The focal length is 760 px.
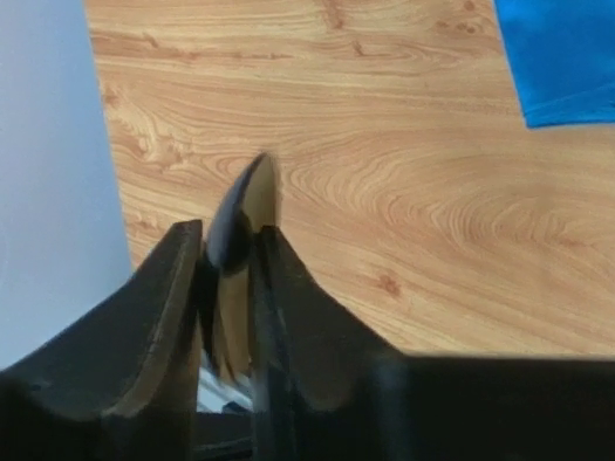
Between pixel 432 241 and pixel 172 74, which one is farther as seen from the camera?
pixel 172 74

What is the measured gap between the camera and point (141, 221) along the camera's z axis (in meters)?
0.698

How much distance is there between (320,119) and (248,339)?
0.336 metres

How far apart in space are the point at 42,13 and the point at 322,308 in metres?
0.663

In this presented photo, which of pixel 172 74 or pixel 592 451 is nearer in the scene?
pixel 592 451

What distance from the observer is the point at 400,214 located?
0.437 metres

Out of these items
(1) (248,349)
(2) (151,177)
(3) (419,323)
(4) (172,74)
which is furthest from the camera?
(2) (151,177)

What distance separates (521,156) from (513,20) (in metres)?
0.072

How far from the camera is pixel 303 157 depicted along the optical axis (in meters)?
0.486

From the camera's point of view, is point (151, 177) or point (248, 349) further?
point (151, 177)

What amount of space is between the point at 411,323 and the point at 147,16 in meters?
0.311

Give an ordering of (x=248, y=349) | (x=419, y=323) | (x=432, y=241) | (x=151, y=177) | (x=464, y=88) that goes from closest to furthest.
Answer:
(x=248, y=349), (x=464, y=88), (x=432, y=241), (x=419, y=323), (x=151, y=177)

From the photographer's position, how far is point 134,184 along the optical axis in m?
0.683

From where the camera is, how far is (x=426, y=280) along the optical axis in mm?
439

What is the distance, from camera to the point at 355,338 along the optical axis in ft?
0.301

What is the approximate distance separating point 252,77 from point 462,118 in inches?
6.60

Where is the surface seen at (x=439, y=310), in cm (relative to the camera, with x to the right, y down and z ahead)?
(7.2, 4.4, 44.1)

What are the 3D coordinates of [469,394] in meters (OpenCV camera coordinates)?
(0.007, 0.007, 0.035)

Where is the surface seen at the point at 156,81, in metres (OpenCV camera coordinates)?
(-0.122, -0.120, 0.593)

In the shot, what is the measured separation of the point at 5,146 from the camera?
2.255ft

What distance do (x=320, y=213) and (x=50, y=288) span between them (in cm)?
38.4

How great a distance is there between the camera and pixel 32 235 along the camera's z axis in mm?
728

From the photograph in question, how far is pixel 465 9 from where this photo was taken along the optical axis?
0.357 metres
